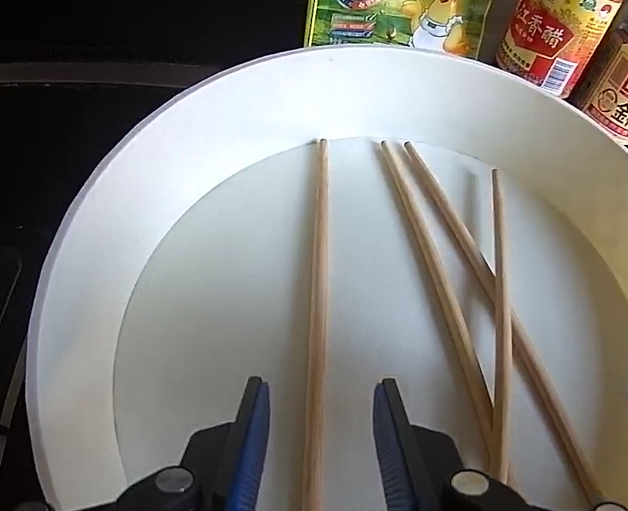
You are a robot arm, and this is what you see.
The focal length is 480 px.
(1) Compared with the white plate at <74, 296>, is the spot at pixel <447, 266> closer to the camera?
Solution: No
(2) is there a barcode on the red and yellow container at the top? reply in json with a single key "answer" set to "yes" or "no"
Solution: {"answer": "yes"}
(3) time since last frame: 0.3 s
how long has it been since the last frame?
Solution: it's been 0.3 s since the last frame.
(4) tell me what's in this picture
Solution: a gripper with two dark fingers is over a round white basin with thin wooden sticks lying in it, and some colourful food packages sit behind it on a dark surface.
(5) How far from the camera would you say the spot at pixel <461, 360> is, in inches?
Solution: Around 7.7 inches
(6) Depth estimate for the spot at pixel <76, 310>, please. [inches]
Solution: Around 5.9 inches
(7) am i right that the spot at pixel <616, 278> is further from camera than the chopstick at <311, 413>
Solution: Yes
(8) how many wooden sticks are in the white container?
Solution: there are four wooden sticks in it.
